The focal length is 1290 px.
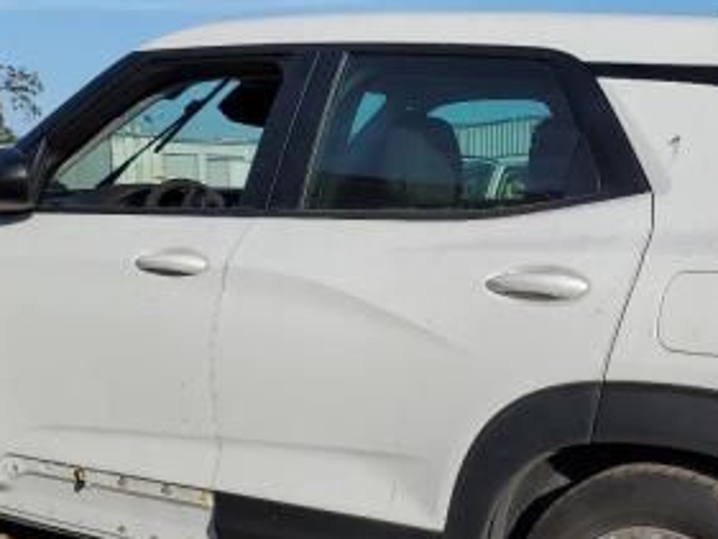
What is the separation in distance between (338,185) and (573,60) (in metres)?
0.71

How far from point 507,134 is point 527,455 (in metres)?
0.82

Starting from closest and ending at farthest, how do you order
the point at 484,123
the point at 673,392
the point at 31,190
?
1. the point at 673,392
2. the point at 484,123
3. the point at 31,190

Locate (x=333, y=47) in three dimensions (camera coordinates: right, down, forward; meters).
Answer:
(-0.06, -0.59, 3.58)

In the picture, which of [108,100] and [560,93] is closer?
[560,93]

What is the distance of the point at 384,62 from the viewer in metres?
3.48

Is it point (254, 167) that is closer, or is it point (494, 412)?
point (494, 412)

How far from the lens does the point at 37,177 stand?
4.02 meters

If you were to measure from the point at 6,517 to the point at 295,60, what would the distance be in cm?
177

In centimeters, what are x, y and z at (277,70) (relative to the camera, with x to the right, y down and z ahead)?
(-22, -54, 368)

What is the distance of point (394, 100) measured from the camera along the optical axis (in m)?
3.46

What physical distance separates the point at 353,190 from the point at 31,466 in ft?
4.62

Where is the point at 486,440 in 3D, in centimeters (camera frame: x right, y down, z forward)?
(29, 39, 295)

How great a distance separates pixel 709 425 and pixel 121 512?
1.89 meters

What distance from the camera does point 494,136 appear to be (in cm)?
325

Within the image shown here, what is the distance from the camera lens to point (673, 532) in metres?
2.70

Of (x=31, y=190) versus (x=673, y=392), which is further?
(x=31, y=190)

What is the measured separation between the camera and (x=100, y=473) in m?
3.82

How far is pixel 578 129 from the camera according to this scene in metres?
3.03

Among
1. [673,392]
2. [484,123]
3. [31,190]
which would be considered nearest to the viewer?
[673,392]

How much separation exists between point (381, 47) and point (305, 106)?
259mm

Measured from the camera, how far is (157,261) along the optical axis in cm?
362

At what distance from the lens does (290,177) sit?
349 centimetres
